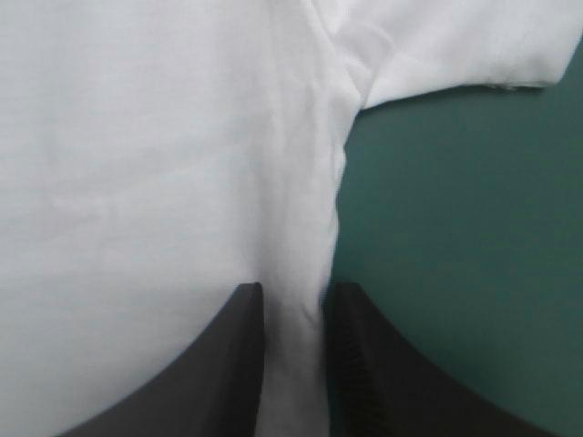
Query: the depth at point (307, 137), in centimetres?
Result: about 13.9 cm
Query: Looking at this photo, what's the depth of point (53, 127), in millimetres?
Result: about 139 mm
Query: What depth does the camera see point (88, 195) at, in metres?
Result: about 0.137 m
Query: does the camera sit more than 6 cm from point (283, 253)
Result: yes
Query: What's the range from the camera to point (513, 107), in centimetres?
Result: about 14.0 cm
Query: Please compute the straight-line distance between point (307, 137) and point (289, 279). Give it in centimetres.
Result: about 4.3 cm
